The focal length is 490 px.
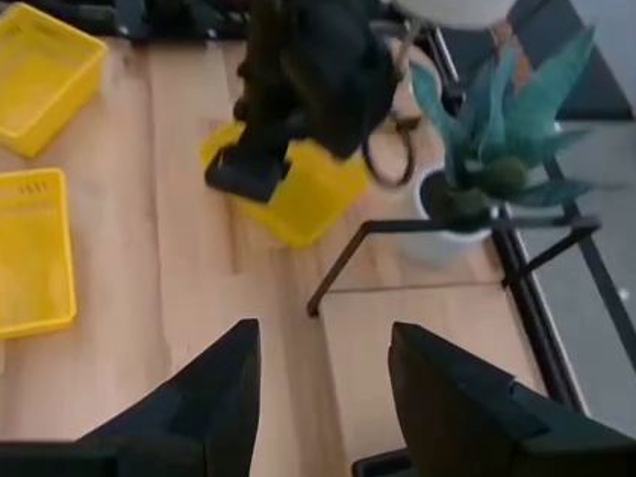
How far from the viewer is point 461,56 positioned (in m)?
0.75

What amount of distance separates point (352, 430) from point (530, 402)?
1.247 feet

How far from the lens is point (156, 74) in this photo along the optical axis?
0.60 m

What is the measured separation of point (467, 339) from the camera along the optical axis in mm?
529

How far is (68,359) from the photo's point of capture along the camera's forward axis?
1.395ft

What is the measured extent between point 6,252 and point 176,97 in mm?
265

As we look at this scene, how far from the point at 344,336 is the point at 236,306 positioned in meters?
0.11

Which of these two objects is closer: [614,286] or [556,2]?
[614,286]

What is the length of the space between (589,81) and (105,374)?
2407mm

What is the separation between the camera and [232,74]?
0.63 metres

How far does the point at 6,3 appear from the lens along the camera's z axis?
57.6cm

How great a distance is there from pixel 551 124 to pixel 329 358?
0.29 m

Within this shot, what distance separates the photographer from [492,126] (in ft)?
1.44

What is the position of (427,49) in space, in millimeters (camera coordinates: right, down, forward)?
(156, -271, 723)

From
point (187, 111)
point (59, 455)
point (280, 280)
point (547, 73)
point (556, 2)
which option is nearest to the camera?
point (59, 455)

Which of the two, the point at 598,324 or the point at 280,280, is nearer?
the point at 280,280

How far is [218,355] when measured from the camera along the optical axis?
83mm

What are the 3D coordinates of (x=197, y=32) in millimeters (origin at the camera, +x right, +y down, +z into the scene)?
(-155, -264, 626)

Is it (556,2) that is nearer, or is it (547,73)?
(547,73)

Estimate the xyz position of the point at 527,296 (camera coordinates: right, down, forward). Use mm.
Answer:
(233, 65, 563)

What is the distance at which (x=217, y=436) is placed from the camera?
6.1 cm

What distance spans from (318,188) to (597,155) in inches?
72.19

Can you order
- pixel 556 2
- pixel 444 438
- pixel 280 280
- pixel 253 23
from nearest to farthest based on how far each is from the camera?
pixel 444 438 → pixel 253 23 → pixel 280 280 → pixel 556 2
